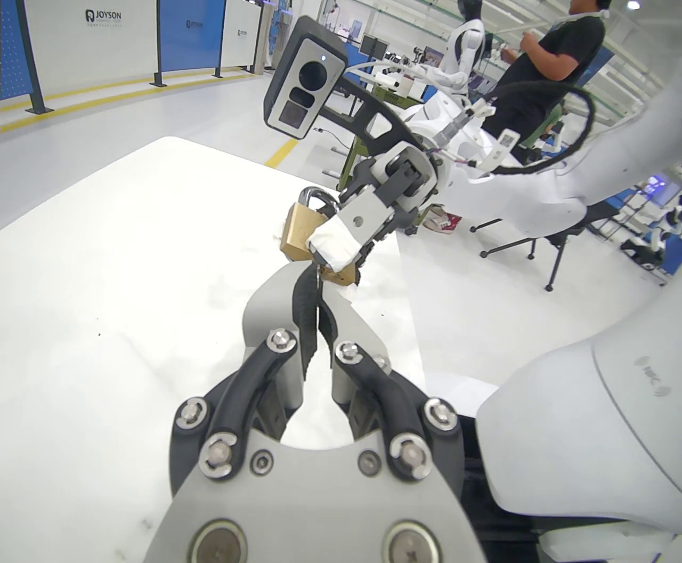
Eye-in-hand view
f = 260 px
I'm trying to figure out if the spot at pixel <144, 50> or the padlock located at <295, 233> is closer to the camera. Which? The padlock located at <295, 233>.
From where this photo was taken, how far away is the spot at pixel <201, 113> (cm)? Approximately 252.3 cm.
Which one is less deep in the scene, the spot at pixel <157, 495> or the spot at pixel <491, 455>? The spot at pixel <157, 495>.
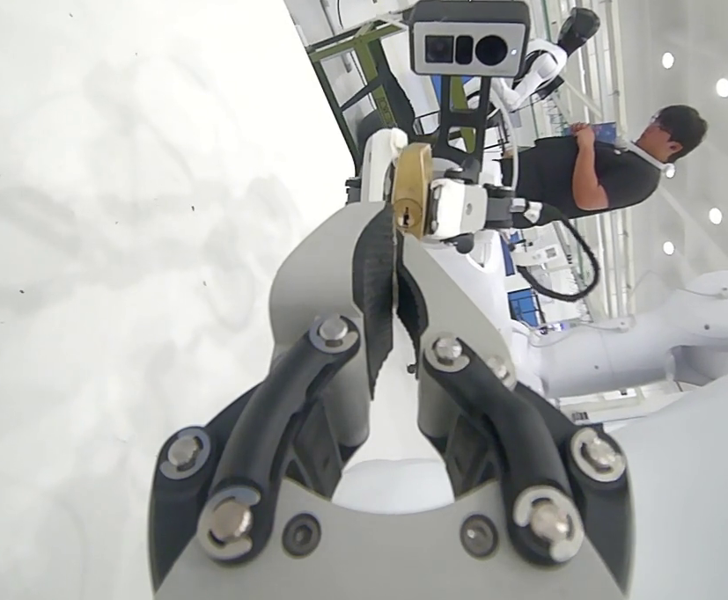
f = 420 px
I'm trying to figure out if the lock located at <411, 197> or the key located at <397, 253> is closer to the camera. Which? The key.
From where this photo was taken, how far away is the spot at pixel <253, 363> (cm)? Approximately 37.7 cm.
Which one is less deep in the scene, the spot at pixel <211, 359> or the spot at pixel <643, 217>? The spot at pixel <211, 359>.
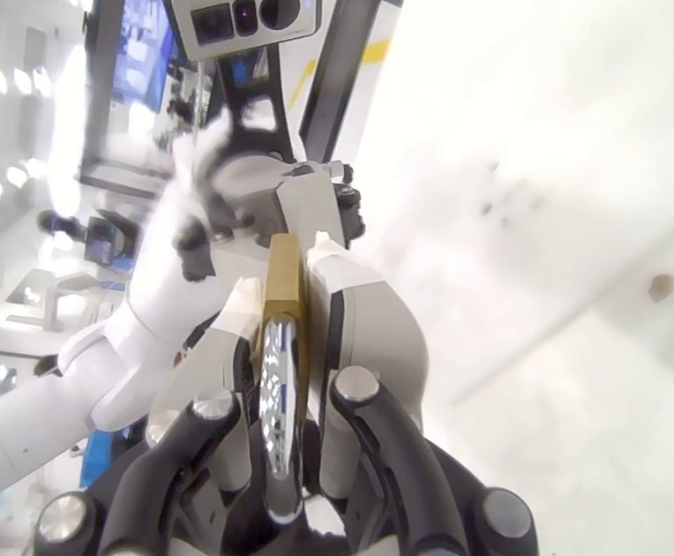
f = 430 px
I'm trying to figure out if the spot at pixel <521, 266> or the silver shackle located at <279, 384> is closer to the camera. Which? The silver shackle located at <279, 384>.
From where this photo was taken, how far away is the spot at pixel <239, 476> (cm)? Approximately 8.8 cm.
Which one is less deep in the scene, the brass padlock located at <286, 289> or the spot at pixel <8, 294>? The brass padlock located at <286, 289>.
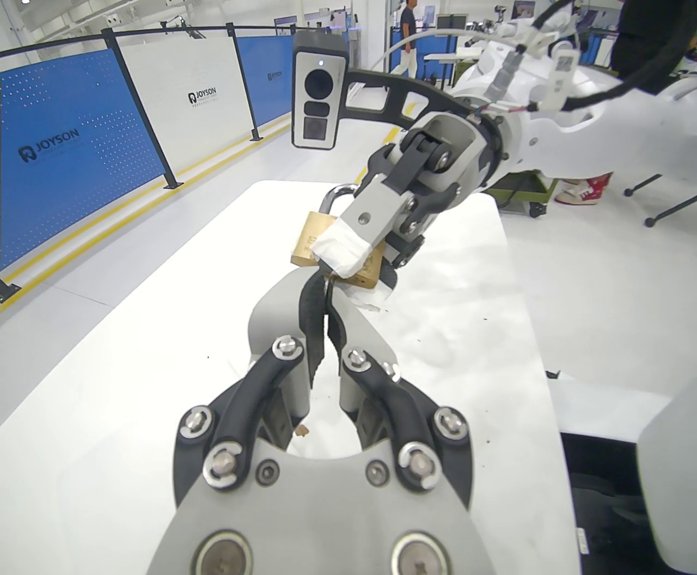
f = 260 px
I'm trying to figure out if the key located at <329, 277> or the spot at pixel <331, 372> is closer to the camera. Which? The key located at <329, 277>.
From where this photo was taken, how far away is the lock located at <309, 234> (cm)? Approximately 13.5 cm.
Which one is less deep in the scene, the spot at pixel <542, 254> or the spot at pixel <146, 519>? The spot at pixel <146, 519>.
